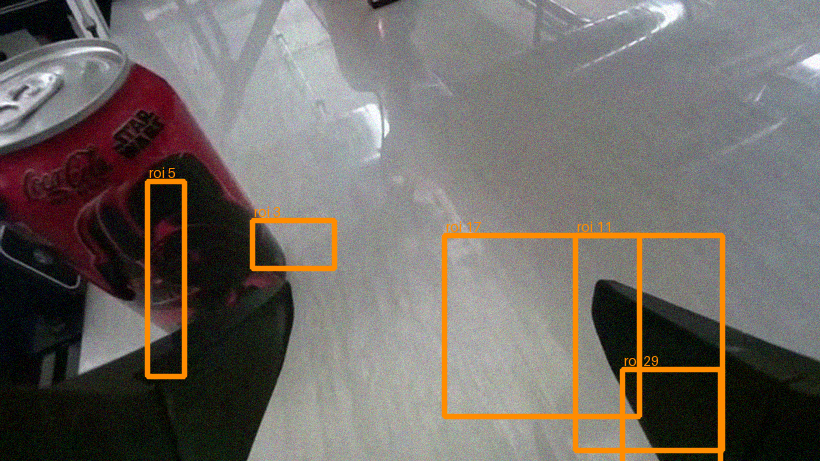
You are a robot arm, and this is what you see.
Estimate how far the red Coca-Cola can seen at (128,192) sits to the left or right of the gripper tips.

9.3 centimeters to the left

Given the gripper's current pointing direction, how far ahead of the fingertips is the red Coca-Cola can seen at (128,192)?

approximately 2.1 centimeters

